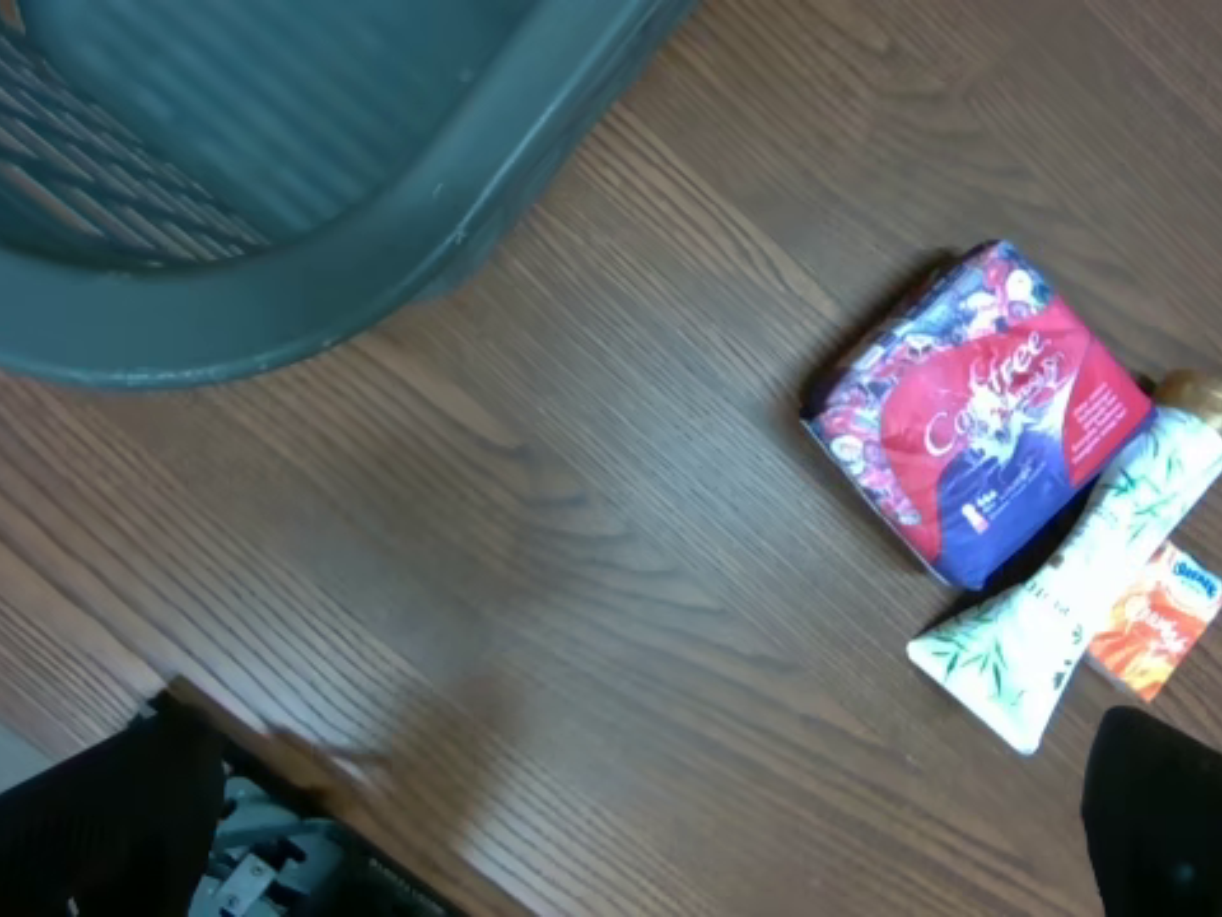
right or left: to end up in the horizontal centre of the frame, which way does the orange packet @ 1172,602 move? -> left
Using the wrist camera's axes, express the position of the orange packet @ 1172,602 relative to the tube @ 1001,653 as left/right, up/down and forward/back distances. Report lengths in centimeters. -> right: 9.9 / up: 2.1 / forward: 2.3
